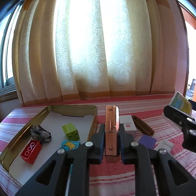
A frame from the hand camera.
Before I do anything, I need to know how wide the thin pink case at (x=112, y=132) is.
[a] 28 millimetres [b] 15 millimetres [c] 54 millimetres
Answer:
[b]
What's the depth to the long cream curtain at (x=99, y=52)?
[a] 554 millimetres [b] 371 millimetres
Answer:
[b]
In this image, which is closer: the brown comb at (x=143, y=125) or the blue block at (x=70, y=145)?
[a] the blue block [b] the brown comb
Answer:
[a]
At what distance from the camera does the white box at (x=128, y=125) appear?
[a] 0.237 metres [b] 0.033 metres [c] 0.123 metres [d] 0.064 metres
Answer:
[a]
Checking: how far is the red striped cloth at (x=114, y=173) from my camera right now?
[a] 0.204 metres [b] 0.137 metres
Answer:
[b]
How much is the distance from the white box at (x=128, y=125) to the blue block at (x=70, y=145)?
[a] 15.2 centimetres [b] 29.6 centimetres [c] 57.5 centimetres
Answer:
[a]
